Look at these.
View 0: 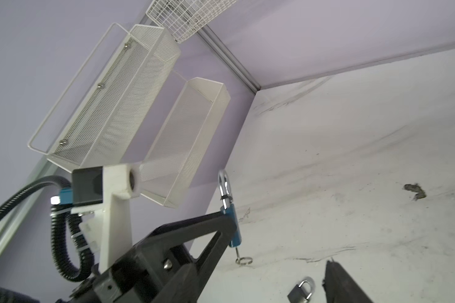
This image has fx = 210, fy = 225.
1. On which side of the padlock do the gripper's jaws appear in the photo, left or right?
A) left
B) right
A
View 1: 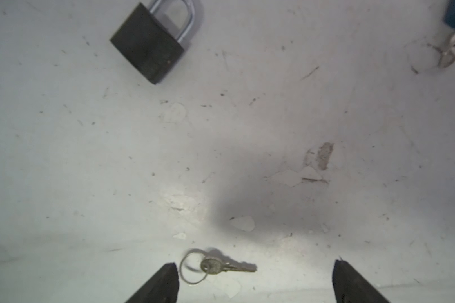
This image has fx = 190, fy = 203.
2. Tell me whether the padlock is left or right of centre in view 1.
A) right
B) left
B
